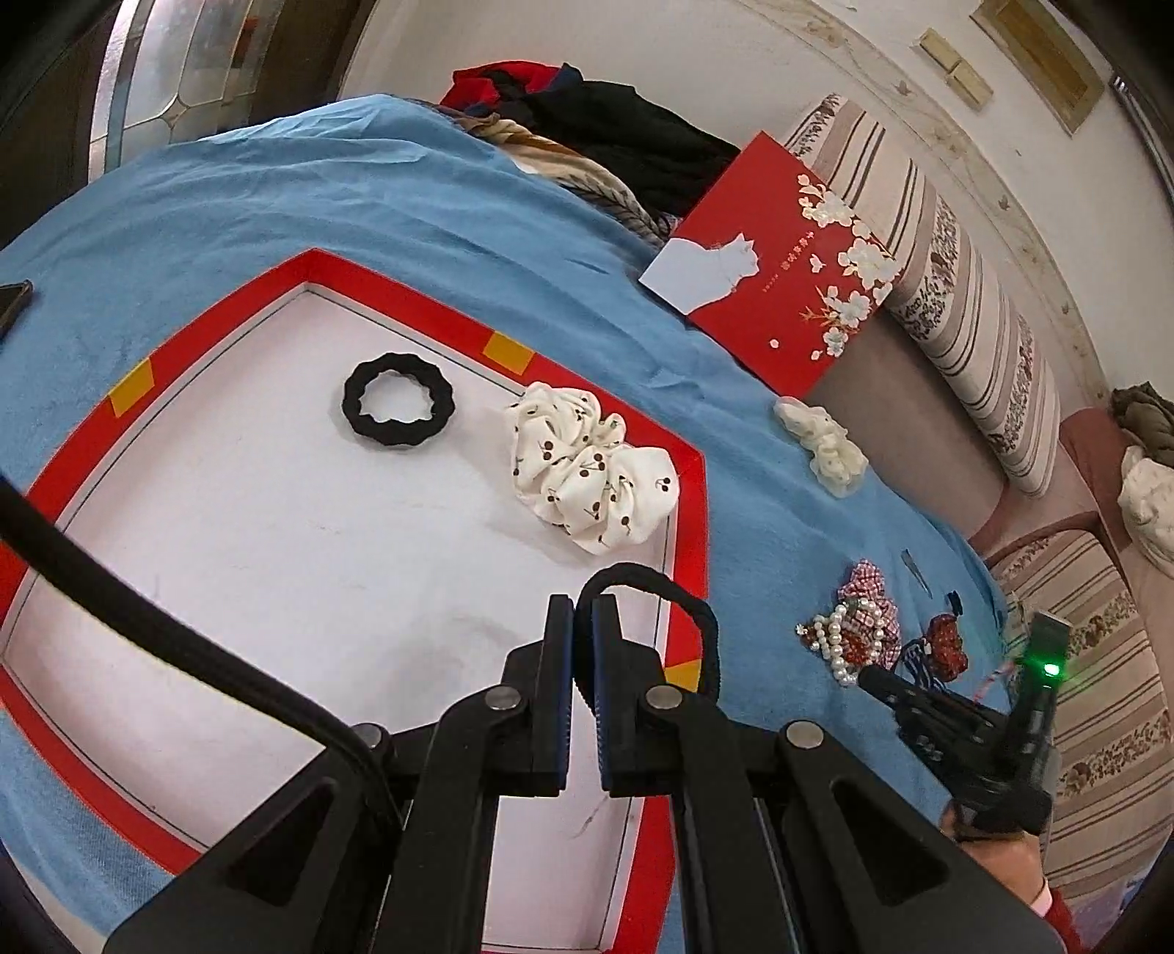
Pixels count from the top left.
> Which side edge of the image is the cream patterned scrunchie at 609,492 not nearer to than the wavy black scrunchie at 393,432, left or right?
left
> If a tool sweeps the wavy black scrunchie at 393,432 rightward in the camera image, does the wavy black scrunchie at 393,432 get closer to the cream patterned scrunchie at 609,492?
yes
